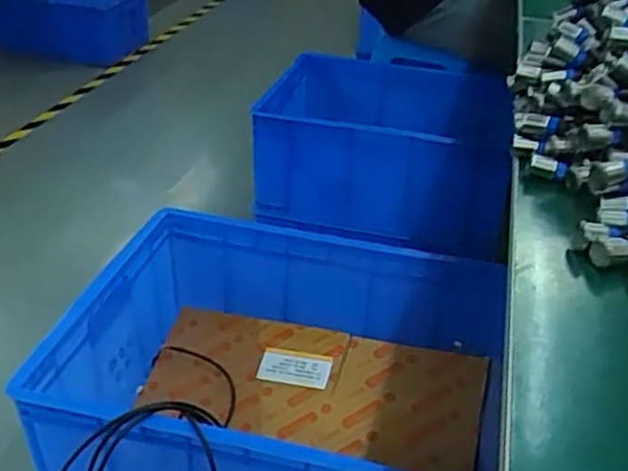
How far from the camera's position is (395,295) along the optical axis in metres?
1.023

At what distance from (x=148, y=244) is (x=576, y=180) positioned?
0.628 m

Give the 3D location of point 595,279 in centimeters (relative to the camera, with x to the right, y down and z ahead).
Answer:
(19.2, 3.0, 48.6)

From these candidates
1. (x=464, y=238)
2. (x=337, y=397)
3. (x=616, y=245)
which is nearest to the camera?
(x=616, y=245)

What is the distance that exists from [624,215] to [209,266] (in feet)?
2.207

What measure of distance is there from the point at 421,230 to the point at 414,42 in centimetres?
69.6

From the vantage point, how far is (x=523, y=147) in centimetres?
62.4

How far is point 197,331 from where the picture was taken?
1.051 meters

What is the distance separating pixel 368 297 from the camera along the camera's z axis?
3.401 ft

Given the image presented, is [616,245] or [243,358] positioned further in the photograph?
[243,358]

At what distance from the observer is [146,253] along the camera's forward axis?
39.75 inches

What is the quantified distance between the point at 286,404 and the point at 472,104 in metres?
0.808

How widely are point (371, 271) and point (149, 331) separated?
32.9 centimetres

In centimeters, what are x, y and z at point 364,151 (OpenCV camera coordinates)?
(9.6, -16.0, 136.8)

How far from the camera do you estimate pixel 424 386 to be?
3.082 feet

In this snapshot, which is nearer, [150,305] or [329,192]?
[150,305]

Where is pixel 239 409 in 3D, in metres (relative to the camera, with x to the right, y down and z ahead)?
(-0.098, 0.229, 0.948)

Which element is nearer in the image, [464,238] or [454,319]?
[454,319]

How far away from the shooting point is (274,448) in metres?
0.703

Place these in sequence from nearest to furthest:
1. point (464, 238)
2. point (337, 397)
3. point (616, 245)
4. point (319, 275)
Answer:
point (616, 245)
point (337, 397)
point (319, 275)
point (464, 238)

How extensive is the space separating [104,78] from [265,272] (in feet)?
6.013

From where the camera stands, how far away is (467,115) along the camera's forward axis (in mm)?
1470

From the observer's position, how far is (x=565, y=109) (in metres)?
0.611
